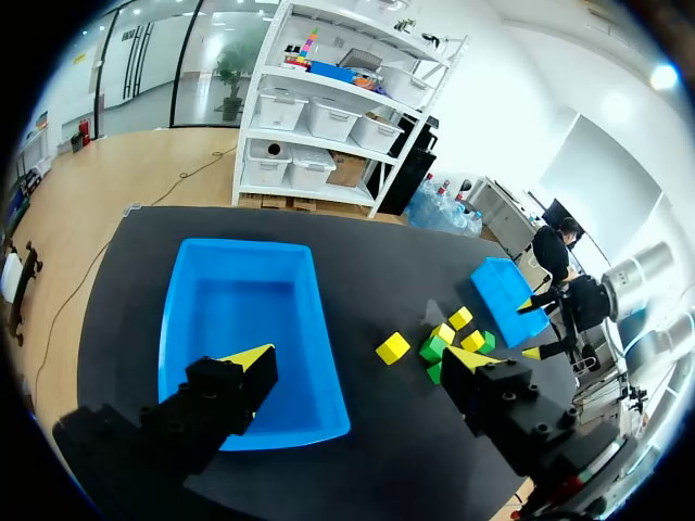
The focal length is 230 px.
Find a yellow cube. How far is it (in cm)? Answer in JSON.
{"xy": [394, 347], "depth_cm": 29.1}
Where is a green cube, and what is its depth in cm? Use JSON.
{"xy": [432, 347], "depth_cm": 31.6}
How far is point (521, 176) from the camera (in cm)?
240.5
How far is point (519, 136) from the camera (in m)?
1.914
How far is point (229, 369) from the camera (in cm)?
7.1
